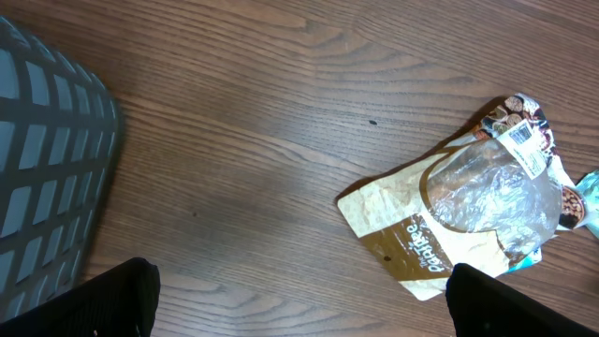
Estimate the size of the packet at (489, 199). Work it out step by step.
Actual span: about 20.2 cm
Edge pixels: (383, 263), (559, 158)
Span in pixels = sqrt((559 - 383)^2 + (263 - 158)^2) = 205 px
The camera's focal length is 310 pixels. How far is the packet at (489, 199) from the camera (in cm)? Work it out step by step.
Distance = focal length * actual span / span in pixels = 310 * 20.2 / 205 = 30.5 cm
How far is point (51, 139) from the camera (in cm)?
16.7
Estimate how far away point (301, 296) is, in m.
0.324
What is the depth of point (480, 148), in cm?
28.7
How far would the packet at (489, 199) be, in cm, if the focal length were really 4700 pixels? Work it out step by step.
Distance = focal length * actual span / span in pixels = 4700 * 20.2 / 205 = 463.1 cm
